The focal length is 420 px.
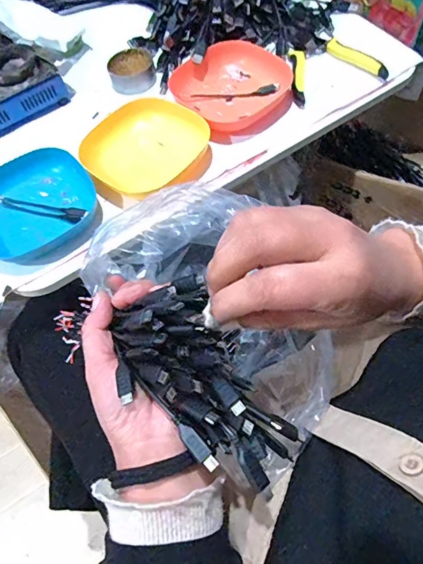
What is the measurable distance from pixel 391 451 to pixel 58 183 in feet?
1.455

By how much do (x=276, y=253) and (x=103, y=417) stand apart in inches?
6.02

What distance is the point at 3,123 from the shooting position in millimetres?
553

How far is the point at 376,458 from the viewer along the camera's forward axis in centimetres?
21.3

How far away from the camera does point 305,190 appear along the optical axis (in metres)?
0.711

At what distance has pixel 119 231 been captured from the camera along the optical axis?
355mm

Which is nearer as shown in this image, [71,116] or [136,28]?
[71,116]

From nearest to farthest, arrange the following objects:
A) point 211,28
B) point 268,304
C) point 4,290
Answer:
point 268,304, point 4,290, point 211,28

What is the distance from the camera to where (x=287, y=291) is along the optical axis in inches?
8.01

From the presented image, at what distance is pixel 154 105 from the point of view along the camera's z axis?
0.506m

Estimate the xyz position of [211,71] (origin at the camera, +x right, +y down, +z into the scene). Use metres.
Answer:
(0.000, -0.285, 0.570)

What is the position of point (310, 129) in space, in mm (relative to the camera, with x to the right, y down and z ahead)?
(122, -188, 520)

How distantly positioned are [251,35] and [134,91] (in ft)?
0.574

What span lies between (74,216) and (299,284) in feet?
1.129

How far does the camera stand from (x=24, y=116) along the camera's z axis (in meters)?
0.559

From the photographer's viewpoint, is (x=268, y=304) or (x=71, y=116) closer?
(x=268, y=304)

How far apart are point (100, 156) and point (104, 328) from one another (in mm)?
304

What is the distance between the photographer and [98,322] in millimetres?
283

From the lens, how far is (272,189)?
3.073 feet

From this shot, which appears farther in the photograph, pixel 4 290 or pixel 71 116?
pixel 71 116

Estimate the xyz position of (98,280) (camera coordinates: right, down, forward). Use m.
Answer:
(-0.098, -0.001, 0.364)

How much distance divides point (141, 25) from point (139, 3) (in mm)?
52

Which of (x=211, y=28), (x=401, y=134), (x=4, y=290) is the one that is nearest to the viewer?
(x=4, y=290)
